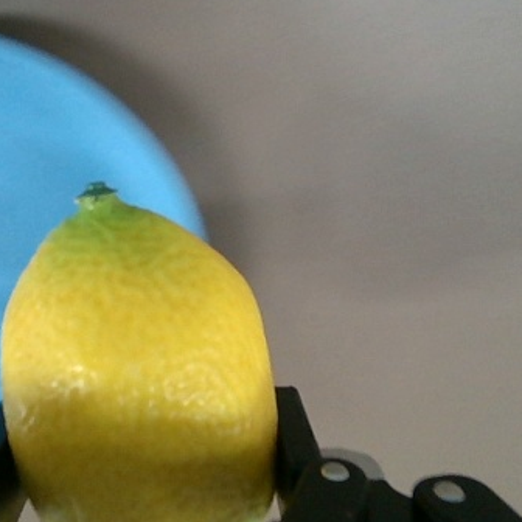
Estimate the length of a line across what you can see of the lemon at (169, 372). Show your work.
True size ≈ 5.8 cm
Endpoints: (2, 372), (271, 372)
Apparent size = 271 − 2 = 269 px
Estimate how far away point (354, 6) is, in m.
0.215
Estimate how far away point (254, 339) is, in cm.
13.2
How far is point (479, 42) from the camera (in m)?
0.216
